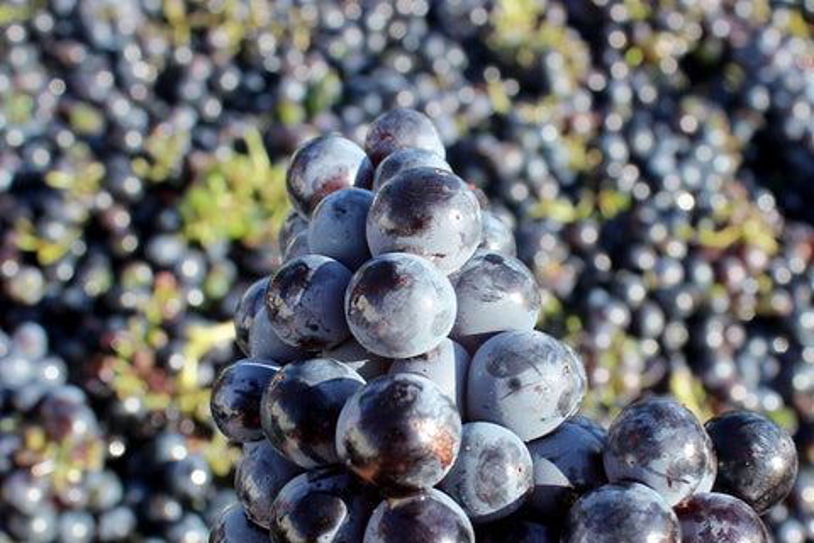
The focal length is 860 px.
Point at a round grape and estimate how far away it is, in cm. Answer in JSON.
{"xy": [399, 306], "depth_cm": 10.7}
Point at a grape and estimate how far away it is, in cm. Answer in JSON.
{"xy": [399, 433], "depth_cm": 10.2}
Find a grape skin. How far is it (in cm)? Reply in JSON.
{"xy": [524, 382], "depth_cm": 11.1}
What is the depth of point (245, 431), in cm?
12.4
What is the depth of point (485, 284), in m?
0.12
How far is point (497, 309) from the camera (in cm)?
11.8
